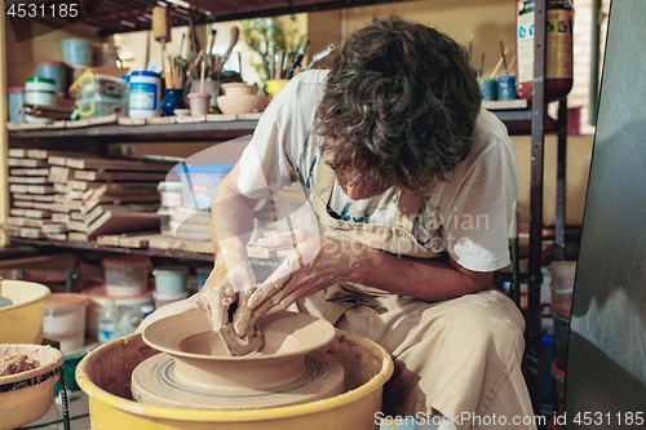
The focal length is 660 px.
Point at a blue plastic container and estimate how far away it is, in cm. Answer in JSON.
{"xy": [200, 182], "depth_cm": 190.6}
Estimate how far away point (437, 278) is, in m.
1.298
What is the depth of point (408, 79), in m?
1.072
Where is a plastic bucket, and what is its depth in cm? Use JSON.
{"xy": [312, 416], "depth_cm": 101.8}
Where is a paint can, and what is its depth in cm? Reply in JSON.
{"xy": [145, 94], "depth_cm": 196.9}
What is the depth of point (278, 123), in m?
1.347
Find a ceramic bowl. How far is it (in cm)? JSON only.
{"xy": [242, 103], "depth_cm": 182.0}
